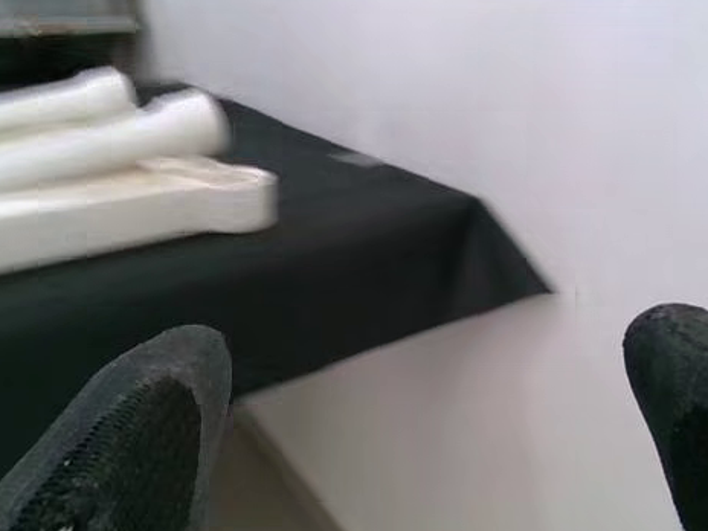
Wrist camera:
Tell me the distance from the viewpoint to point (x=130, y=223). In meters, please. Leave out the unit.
0.396
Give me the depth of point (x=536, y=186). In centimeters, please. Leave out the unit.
47.6
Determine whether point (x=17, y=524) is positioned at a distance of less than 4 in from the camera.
Yes
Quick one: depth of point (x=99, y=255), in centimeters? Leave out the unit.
38.5
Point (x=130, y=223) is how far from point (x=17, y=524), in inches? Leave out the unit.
14.0
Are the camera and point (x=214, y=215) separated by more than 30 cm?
Yes
